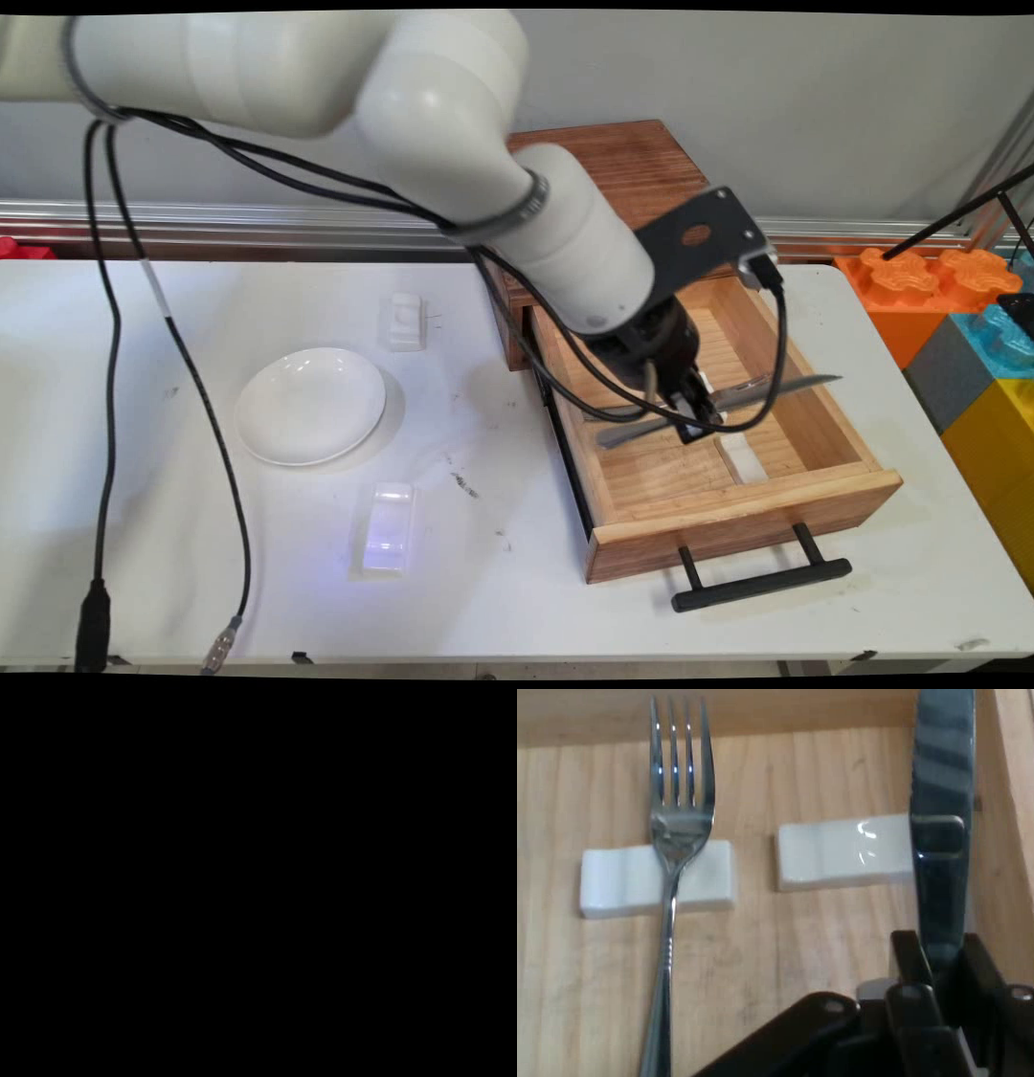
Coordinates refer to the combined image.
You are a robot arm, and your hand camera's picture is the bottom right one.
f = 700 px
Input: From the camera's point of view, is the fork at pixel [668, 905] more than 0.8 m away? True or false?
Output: false
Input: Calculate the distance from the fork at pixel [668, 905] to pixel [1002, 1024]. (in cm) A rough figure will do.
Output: 23 cm
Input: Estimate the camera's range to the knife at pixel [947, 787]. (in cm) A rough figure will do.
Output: 16 cm
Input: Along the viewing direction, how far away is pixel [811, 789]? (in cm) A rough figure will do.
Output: 37 cm
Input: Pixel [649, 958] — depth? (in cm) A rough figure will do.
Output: 35 cm
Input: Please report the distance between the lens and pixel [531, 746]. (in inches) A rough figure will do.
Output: 15 in
